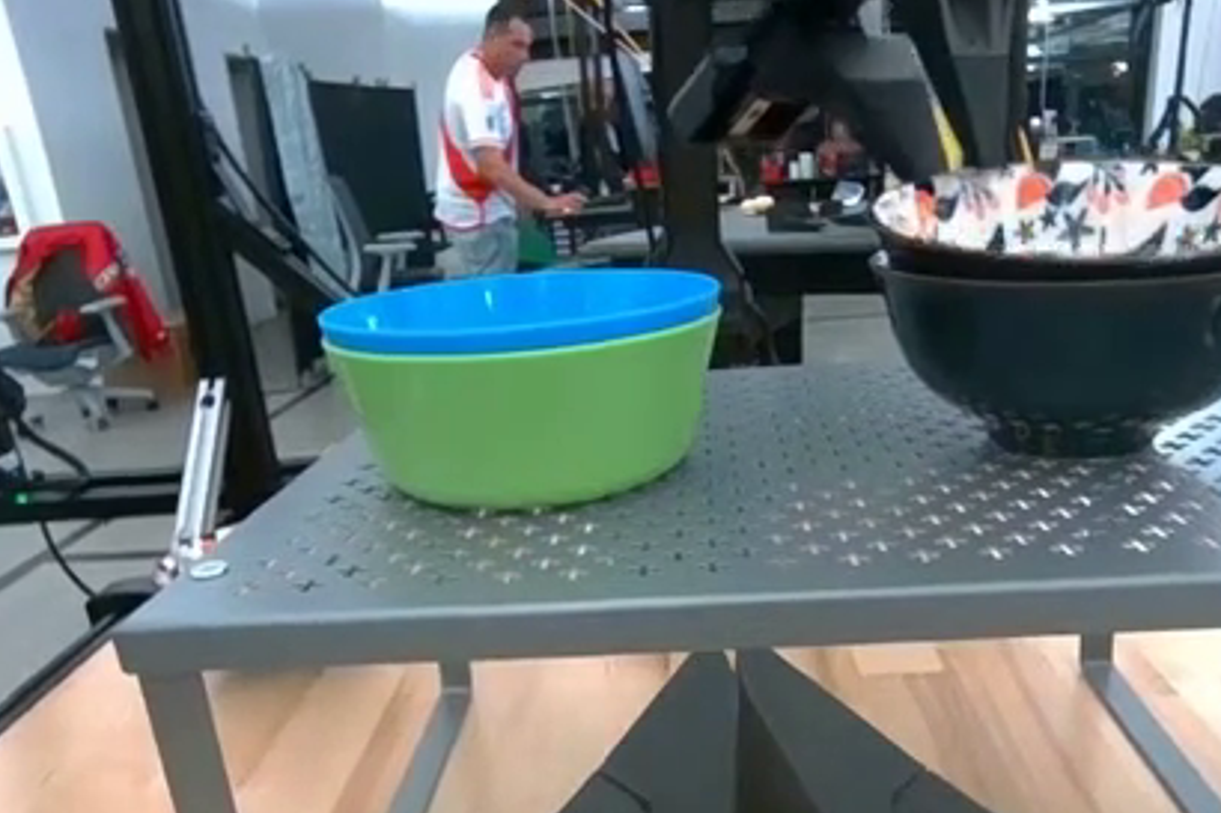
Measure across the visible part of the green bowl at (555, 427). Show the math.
True span ≈ 9.5 cm
Edges: (366, 434), (701, 403)
Span in the image = sqrt((701 - 366)^2 + (434 - 403)^2) = 336 px
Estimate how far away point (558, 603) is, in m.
0.211
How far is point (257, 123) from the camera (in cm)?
405.3
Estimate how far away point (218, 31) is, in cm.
397.4
